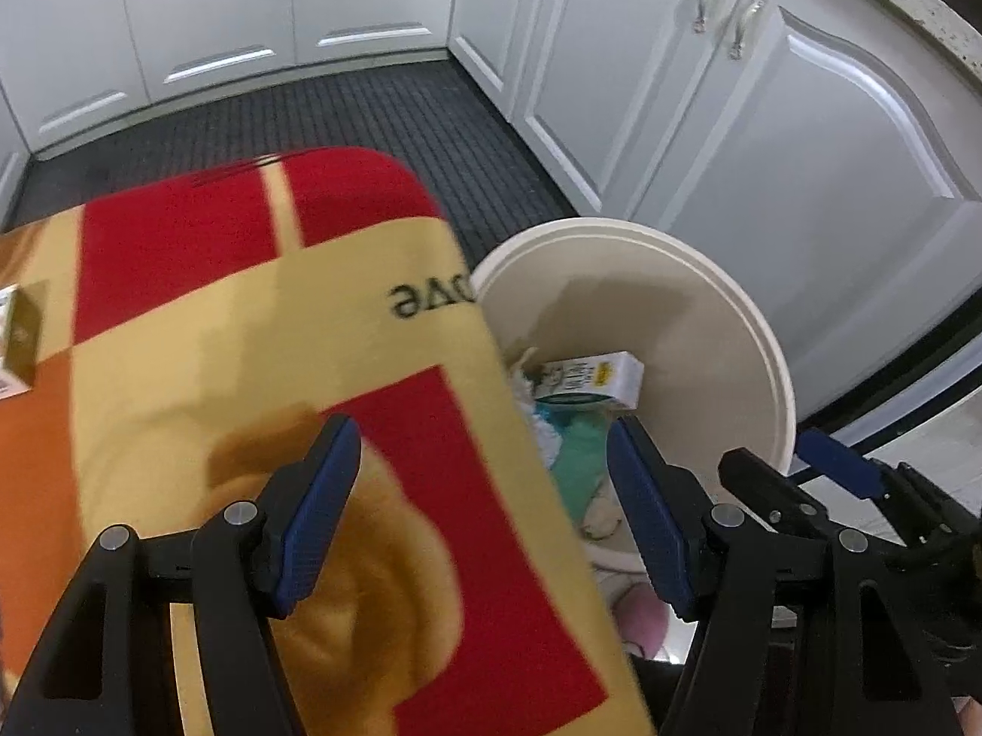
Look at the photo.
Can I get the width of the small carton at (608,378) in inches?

2.0

